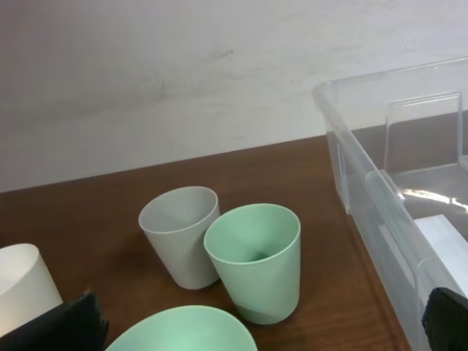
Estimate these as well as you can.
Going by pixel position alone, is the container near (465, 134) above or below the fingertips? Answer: The container near (465, 134) appears above the fingertips in the image.
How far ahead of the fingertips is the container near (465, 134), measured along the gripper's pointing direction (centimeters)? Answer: Roughly 35.4 centimeters.
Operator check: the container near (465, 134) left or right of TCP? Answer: Easy: right.
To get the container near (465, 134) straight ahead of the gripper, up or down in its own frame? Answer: Move down.
